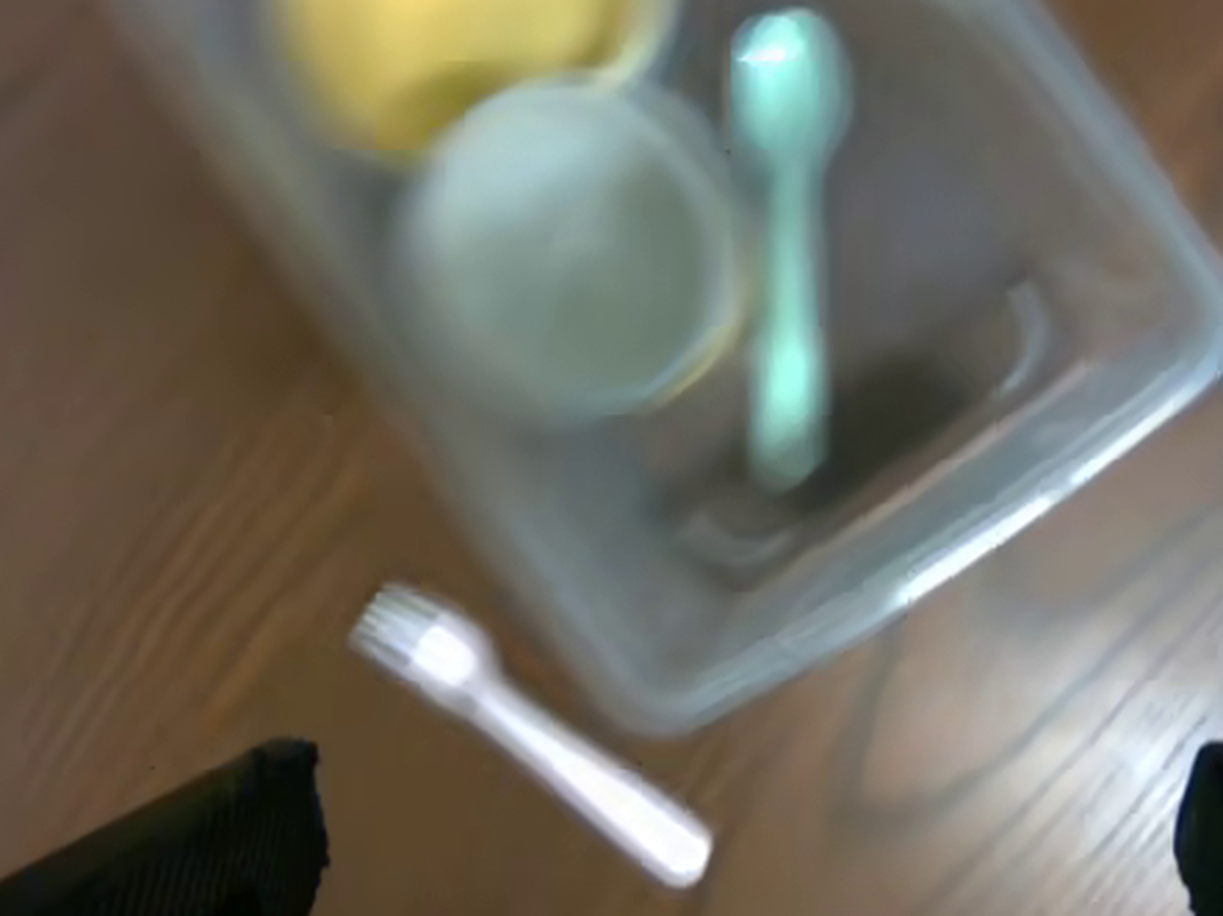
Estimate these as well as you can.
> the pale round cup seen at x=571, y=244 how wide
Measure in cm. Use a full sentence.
A grasp on the pale round cup seen at x=571, y=244 requires a jaw opening of about 7.8cm.
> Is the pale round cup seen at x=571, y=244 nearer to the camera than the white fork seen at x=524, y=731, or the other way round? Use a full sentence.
Of the white fork seen at x=524, y=731 and the pale round cup seen at x=571, y=244, the camera is closer to the pale round cup.
